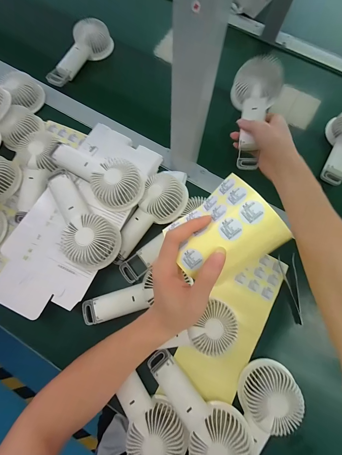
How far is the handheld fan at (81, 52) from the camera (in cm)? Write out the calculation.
Edges: (45, 78), (110, 35)
Actual size across the line of sight ≈ 17.9 cm
Size in the image = √((110 − 45)² + (78 − 35)²) = 78 px
Focal length ≈ 220 px
Depth = focal length × actual size ÷ size in the image = 220 × 17.9 ÷ 78 = 50.5 cm
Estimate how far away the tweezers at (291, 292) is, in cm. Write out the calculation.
Edges: (292, 253), (301, 325)
Actual size across the line of sight ≈ 12.9 cm
Size in the image = √((301 − 292)² + (325 − 253)²) = 73 px
Depth = focal length × actual size ÷ size in the image = 220 × 12.9 ÷ 73 = 38.9 cm
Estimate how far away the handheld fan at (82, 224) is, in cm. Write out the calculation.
Edges: (48, 182), (116, 257)
Actual size across the line of sight ≈ 16.6 cm
Size in the image = √((116 − 48)² + (257 − 182)²) = 101 px
Depth = focal length × actual size ÷ size in the image = 220 × 16.6 ÷ 101 = 36.2 cm
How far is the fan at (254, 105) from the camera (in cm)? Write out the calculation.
Edges: (272, 55), (237, 167)
Actual size across the line of sight ≈ 21.8 cm
Size in the image = √((272 − 237)² + (167 − 55)²) = 117 px
Depth = focal length × actual size ÷ size in the image = 220 × 21.8 ÷ 117 = 41.0 cm
